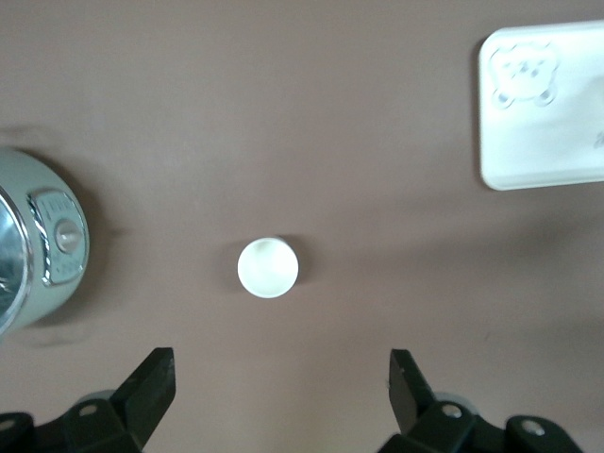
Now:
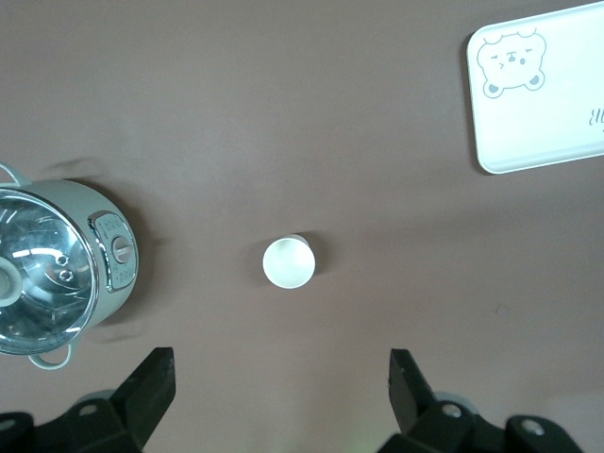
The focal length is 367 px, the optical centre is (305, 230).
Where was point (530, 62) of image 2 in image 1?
[542, 76]
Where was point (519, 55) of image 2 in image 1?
[531, 66]
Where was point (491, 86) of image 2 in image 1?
[500, 96]
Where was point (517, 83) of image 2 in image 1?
[527, 96]
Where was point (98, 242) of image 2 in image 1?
[38, 224]
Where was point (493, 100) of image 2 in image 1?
[501, 111]
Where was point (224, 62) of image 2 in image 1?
[213, 34]
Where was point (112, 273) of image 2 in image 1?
[52, 263]
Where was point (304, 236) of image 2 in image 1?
[287, 239]
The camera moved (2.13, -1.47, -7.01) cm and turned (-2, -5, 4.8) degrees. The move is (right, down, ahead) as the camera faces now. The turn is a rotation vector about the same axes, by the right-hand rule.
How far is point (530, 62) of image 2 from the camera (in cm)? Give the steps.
In image 1: (542, 76)
Lens distortion: small
With the camera's turn undone = (542, 76) rotated by (2, 5, -4.8) degrees = (579, 28)
Parallax in x = 579 - 530 = 49 px
Pixels from centre = 579 - 305 = 274 px
Depth = (focal length * move right - pixels from centre * move ahead) / parallax = (367 * 2.13 - 274 * (-7.01)) / 49 = (781.71 - (-1920.74)) / 49 = 2702.45 / 49 = 55.2 cm
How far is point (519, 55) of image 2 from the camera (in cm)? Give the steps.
In image 1: (531, 66)
Lens distortion: small
With the camera's turn undone = (531, 66) rotated by (2, 5, -4.8) degrees = (566, 19)
Parallax in x = 566 - 519 = 47 px
Pixels from centre = 566 - 305 = 261 px
Depth = (focal length * move right - pixels from centre * move ahead) / parallax = (367 * 2.13 - 261 * (-7.01)) / 47 = (781.71 - (-1829.61)) / 47 = 2611.32 / 47 = 55.6 cm
